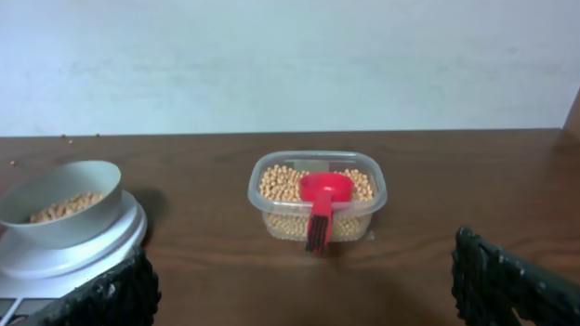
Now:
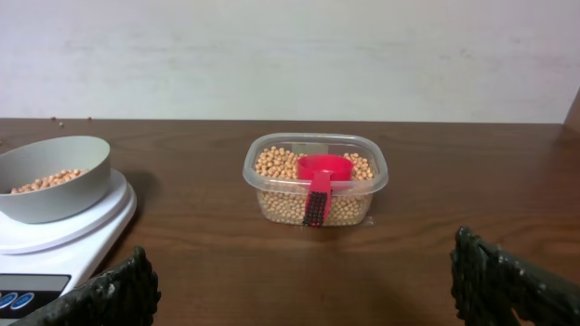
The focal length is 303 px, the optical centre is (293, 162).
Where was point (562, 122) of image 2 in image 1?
[562, 126]
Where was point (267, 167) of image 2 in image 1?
[270, 187]
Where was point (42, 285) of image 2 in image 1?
hidden
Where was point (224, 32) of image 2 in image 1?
[225, 49]
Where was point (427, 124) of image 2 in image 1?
[426, 132]
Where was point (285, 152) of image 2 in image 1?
[288, 170]
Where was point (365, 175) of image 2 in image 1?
[365, 192]
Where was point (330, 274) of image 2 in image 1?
[333, 291]
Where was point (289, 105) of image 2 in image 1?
[291, 117]
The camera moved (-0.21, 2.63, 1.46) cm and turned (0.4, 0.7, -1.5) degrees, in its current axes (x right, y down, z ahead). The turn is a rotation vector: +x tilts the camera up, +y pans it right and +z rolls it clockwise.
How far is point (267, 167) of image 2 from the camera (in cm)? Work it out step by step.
Same point in image 1: (270, 187)
Lens distortion: small
Without the rotation = (270, 187) rotated by (-0.4, -0.7, 1.5) degrees = (266, 188)
Disparity in y = 188 - 167 = 21 px
Pixels from centre = 188 - 162 = 26 px
Depth = (focal length * move down - pixels from centre * move ahead) / disparity = (303 * 2.63 - 26 * 1.46) / 21 = (796.89 - 37.96) / 21 = 758.93 / 21 = 36.1 cm
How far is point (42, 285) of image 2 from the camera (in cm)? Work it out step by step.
Same point in image 1: hidden, so can't triangulate
Estimated depth ≈ 25.9 cm
